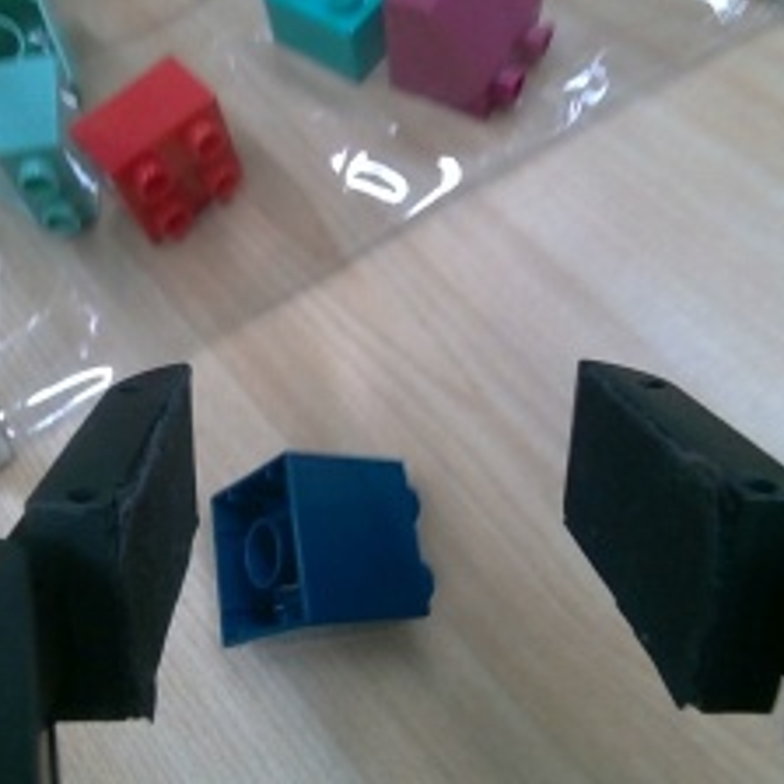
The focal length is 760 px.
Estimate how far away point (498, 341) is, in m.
0.176
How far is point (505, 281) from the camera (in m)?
0.182
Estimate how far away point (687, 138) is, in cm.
19.0
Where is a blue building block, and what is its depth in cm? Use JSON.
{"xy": [320, 565], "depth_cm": 13.5}
